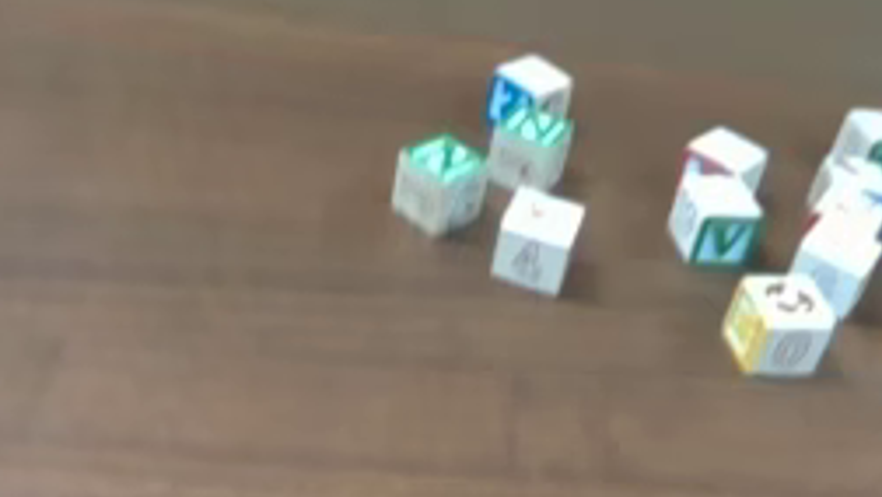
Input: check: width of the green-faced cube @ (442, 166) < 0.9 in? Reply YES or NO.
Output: NO.
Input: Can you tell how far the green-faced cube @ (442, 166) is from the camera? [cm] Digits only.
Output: 49.1
